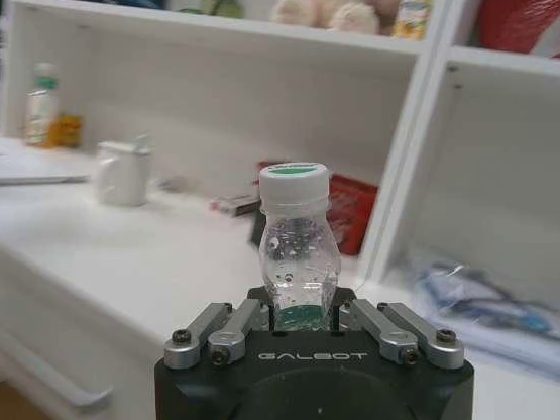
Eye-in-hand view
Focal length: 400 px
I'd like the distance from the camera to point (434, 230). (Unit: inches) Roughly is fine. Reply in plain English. The depth of point (434, 230) is 30 inches.
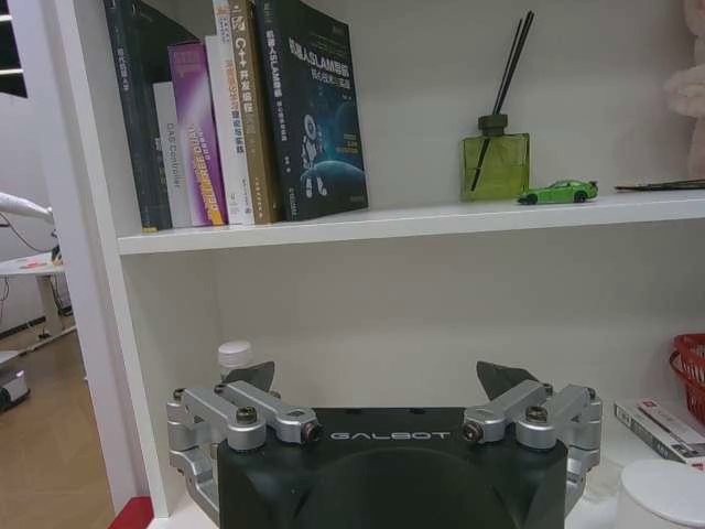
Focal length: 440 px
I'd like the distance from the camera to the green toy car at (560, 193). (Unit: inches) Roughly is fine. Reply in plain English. The depth of the green toy car at (560, 193) is 18 inches.
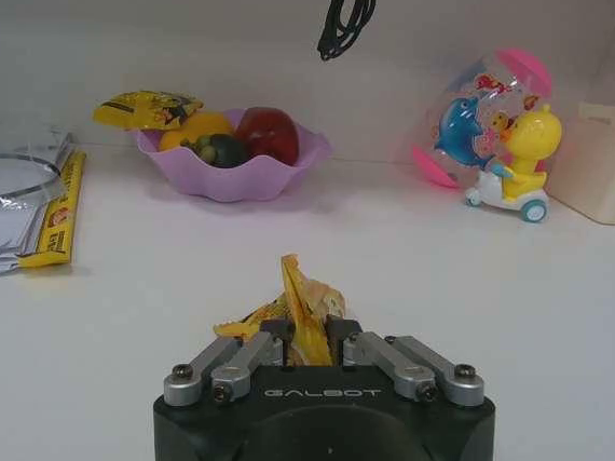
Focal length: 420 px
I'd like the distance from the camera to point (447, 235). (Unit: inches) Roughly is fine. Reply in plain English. The depth of point (447, 235) is 17 inches.
